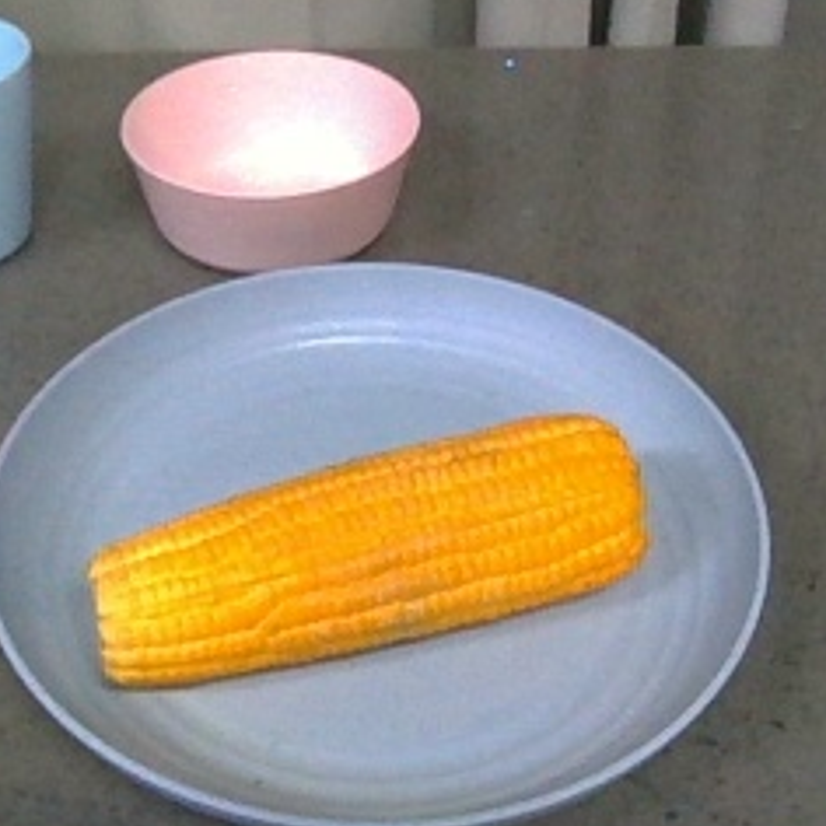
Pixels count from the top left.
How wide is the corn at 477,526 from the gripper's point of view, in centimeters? It's about 4.8 centimeters across.
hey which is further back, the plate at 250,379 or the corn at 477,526 Farther: the plate
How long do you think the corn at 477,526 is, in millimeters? Probably 150 millimeters.
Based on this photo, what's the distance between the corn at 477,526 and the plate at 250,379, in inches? roughly 5.1 inches
